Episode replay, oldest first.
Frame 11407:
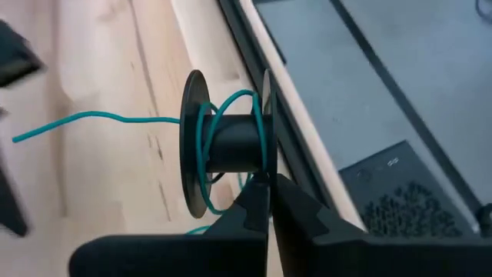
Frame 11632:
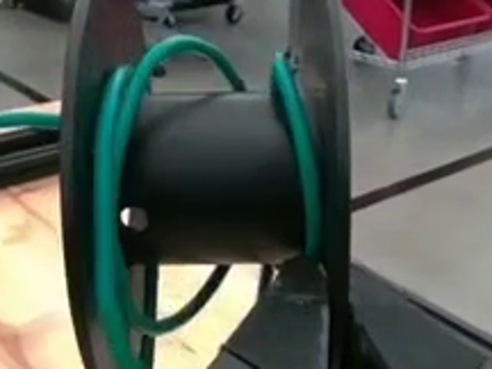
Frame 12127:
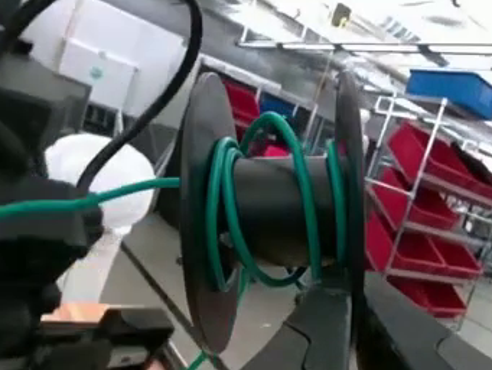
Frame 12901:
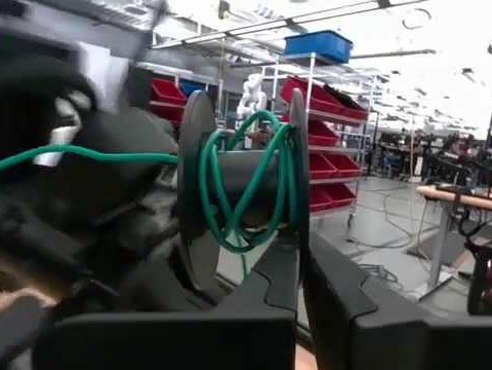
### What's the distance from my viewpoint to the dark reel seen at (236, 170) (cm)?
12.4 cm

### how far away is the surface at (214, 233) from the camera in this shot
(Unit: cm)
11.9 cm

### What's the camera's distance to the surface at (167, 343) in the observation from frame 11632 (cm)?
43.2 cm

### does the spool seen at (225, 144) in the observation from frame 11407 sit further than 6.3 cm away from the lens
Yes

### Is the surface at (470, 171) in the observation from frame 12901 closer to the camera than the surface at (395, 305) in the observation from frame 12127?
No

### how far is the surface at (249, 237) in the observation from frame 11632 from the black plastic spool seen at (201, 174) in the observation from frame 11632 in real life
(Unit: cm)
1.3 cm

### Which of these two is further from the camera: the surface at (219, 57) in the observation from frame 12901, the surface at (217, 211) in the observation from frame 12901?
The surface at (219, 57) in the observation from frame 12901

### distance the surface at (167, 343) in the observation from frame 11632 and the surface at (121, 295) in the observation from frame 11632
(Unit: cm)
32.3 cm

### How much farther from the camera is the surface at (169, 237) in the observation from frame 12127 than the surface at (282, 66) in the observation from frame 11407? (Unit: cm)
419.5 cm

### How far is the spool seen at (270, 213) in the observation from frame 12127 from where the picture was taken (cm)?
11.6 cm

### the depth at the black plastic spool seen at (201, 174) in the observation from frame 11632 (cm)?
11.9 cm

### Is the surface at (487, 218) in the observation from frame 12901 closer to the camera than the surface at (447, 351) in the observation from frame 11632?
No

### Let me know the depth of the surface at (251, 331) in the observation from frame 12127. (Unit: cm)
287.8 cm

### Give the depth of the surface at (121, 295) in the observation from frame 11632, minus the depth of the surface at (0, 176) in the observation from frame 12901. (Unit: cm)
-6.1 cm

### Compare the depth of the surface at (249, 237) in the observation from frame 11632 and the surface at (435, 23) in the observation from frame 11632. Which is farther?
The surface at (435, 23) in the observation from frame 11632

